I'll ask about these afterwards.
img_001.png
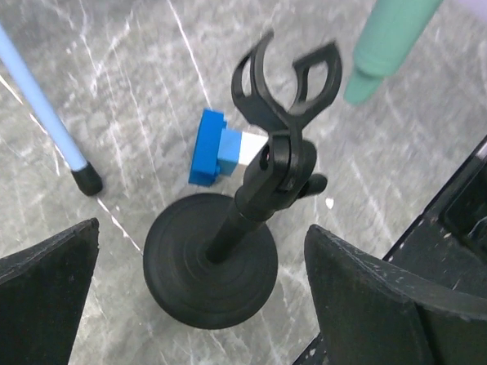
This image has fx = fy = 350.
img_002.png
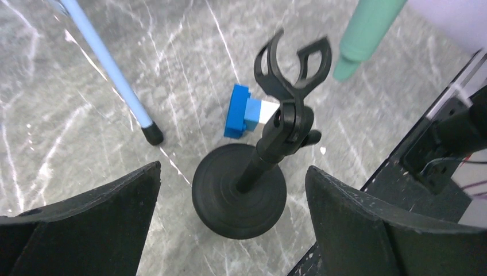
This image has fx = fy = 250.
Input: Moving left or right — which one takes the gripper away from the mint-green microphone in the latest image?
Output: left
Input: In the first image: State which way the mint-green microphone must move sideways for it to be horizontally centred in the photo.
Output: left
